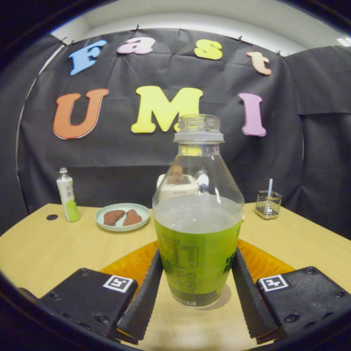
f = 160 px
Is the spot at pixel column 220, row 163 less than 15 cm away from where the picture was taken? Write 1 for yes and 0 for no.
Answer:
1
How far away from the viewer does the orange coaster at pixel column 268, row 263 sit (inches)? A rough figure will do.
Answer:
Around 3 in.
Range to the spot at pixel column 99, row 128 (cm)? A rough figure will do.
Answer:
Around 66 cm.
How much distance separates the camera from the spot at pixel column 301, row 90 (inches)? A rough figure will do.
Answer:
Around 26 in.
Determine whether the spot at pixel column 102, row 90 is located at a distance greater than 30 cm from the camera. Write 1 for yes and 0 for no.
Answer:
1
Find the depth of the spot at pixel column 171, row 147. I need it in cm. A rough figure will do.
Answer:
Around 72 cm.
